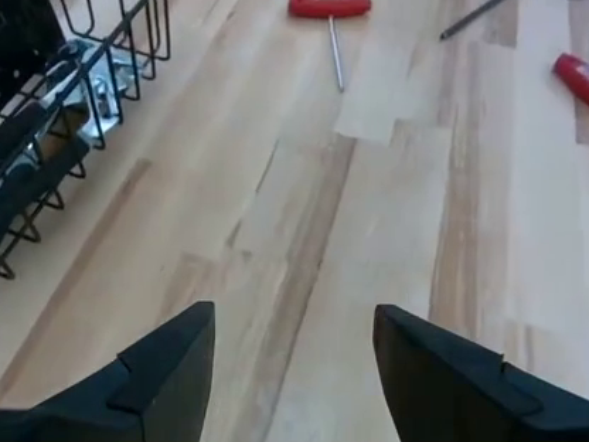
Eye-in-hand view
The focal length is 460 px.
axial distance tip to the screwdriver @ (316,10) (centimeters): 38.1
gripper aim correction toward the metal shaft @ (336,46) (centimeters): right: 6.3, then up: 8.5
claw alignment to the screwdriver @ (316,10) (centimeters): right: 4.7, then up: 11.7
